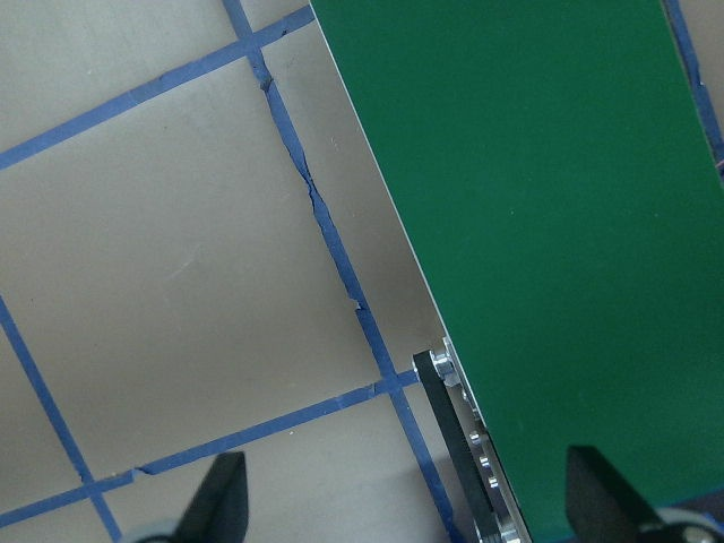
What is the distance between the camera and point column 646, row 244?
260 millimetres

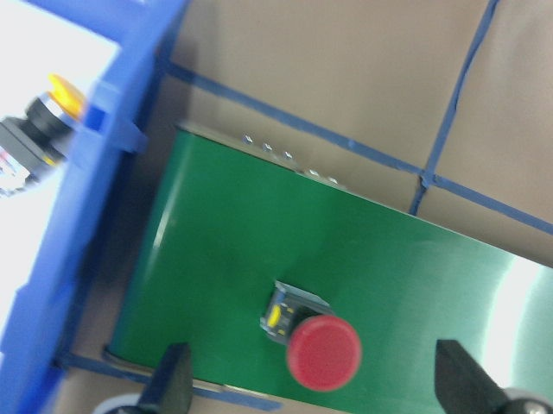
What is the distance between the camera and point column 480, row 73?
368 millimetres

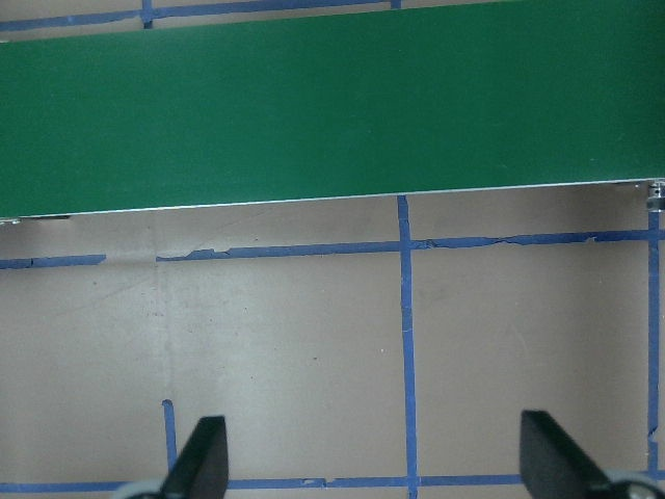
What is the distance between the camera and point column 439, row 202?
468 millimetres

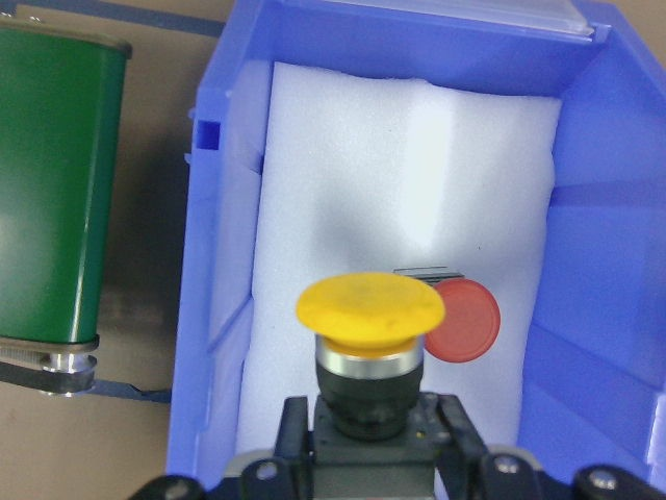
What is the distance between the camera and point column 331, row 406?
139 millimetres

